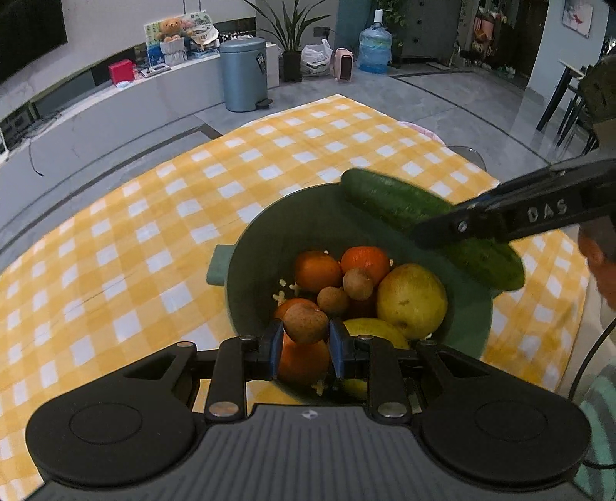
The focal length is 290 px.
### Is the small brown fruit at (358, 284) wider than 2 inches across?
Nope.

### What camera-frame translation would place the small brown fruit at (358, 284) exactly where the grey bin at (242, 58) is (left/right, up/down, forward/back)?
Left: 14.6 inches, then up: 40.1 inches, then forward: 36.9 inches.

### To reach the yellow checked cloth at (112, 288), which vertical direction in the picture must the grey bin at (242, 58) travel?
Down.

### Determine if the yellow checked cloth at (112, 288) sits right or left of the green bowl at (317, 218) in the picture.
Left.

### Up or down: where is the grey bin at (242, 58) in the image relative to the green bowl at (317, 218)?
Up.

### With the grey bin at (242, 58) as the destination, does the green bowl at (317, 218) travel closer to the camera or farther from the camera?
Farther.

